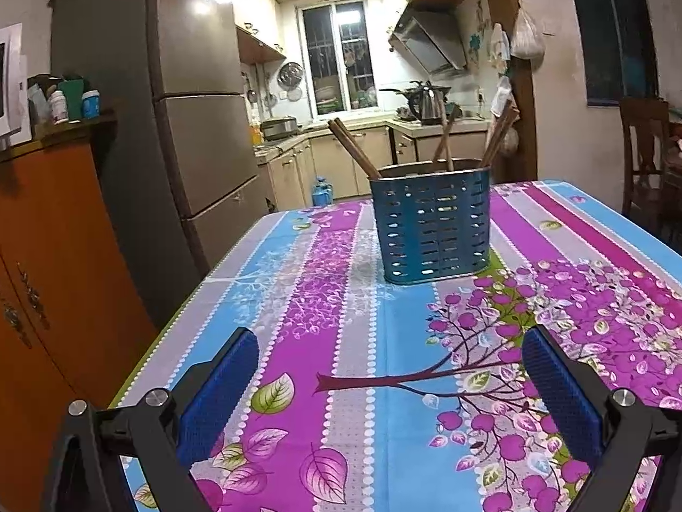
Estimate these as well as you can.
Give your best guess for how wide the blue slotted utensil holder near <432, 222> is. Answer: 145 mm
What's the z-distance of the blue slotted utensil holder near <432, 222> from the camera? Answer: 397 mm
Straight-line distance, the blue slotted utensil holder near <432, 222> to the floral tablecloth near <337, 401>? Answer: 233 mm
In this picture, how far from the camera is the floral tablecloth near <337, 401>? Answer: 263 mm
